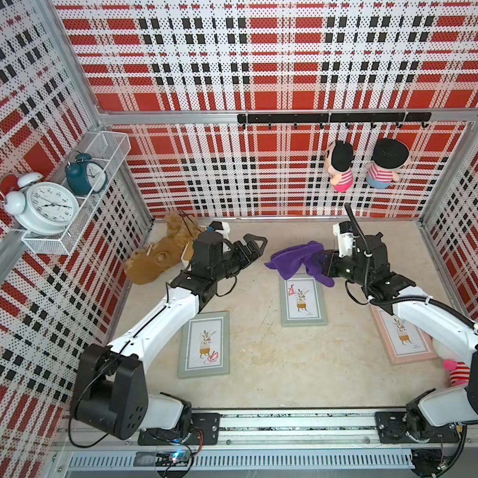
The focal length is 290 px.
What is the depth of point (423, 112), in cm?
88.7
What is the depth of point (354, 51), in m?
0.795
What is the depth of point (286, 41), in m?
0.773
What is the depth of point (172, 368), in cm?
85.8
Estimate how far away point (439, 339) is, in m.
0.520
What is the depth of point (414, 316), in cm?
56.1
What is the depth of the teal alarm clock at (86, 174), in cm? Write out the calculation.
Edges: (81, 195), (90, 154)
True size ≈ 11.1 cm
Size in pixels = √((90 − 81)² + (195 − 154)²) = 42 px
Depth = focal length × true size ÷ size in pixels = 290 × 11.1 ÷ 42 = 76.6 cm
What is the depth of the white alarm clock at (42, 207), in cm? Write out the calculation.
Edges: (29, 231), (56, 183)
True size ≈ 12.2 cm
Size in pixels = √((56 − 29)² + (231 − 183)²) = 55 px
Depth = focal length × true size ÷ size in pixels = 290 × 12.2 ÷ 55 = 64.3 cm
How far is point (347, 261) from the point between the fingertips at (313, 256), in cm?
12.8
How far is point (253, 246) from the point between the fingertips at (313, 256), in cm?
19.5
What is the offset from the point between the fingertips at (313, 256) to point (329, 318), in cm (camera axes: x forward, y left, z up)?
11.0, -6.5, -20.5
